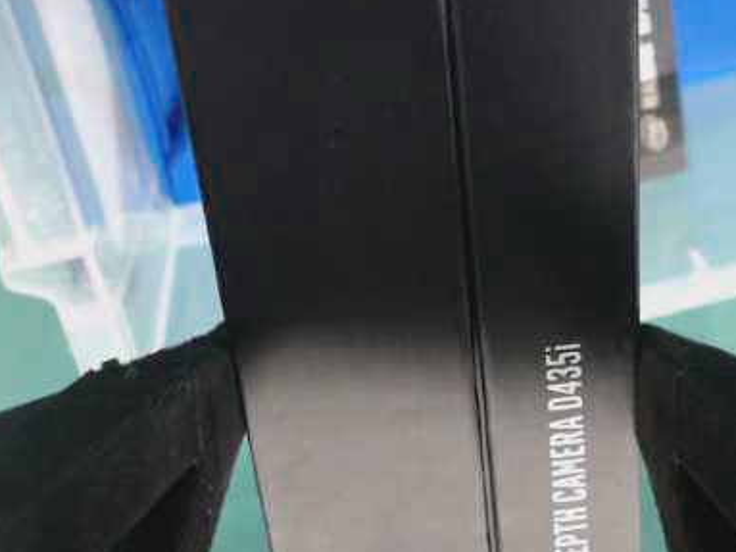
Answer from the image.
From the camera, the spot at pixel column 125, row 93 is more distant than the spot at pixel column 660, row 387 by 263 millimeters.
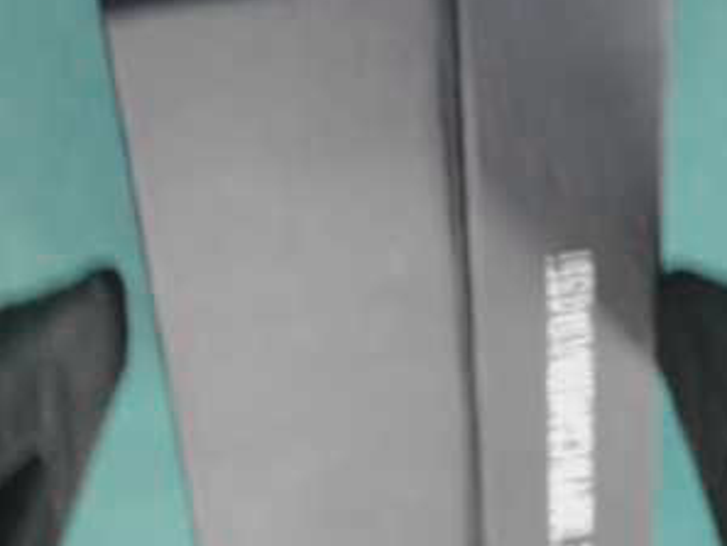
From the camera, the spot at pixel column 77, row 226 is more distant than the dark box at column 392, row 228 by 90 millimeters.
